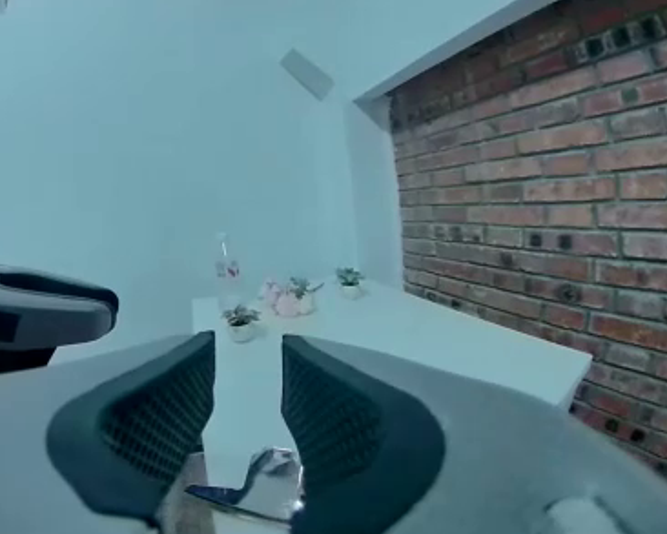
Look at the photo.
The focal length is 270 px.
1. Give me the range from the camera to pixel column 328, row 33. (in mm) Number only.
869
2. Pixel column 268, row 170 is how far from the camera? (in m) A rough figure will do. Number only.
0.95
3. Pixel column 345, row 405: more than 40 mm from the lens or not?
yes
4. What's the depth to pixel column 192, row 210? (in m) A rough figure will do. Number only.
0.85
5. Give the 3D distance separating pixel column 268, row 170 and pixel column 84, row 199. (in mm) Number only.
680
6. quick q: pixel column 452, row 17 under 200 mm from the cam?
no
